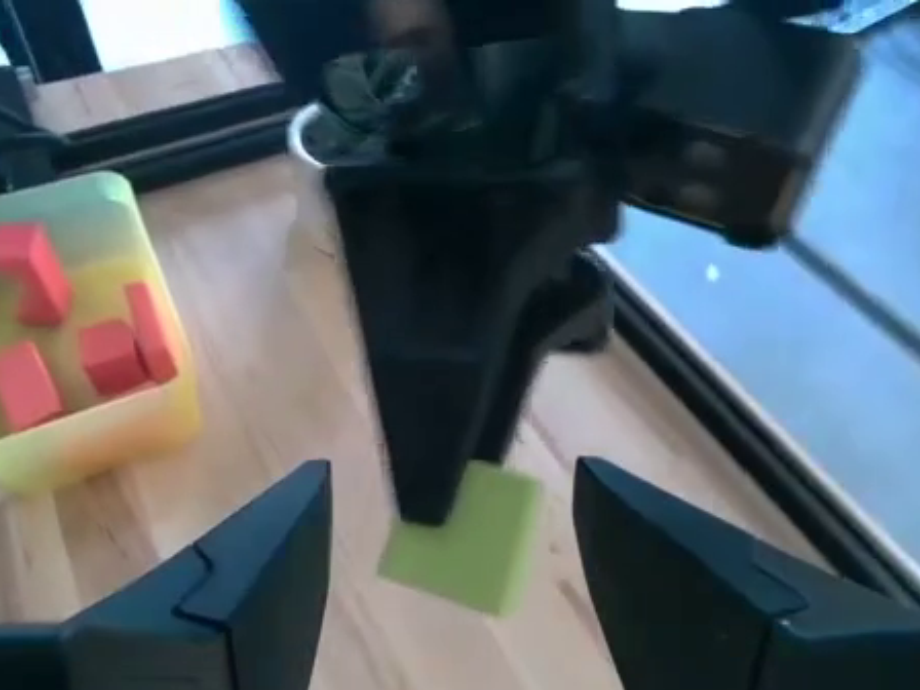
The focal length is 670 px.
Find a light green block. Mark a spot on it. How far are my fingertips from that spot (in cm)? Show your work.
Where the fingertips would meet: pixel (460, 485), depth ≈ 10.9 cm
Light green block: pixel (458, 561), depth ≈ 15.9 cm
Ahead = object depth - fingertip depth = 15.9 - 10.9 = 5.0 cm
Right of the fingertips ≈ 0.5 cm
Down from the fingertips ≈ 2.7 cm
Total distance = √(ahead² + right² + down²) = √(5.0² + 0.5² + 2.7²) = 5.7 cm
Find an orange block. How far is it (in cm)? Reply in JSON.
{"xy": [25, 391], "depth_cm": 38.8}
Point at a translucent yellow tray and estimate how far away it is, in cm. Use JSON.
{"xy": [103, 434], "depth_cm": 34.7}
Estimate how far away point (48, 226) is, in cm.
43.5
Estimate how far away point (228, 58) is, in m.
0.63
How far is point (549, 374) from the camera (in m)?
0.43
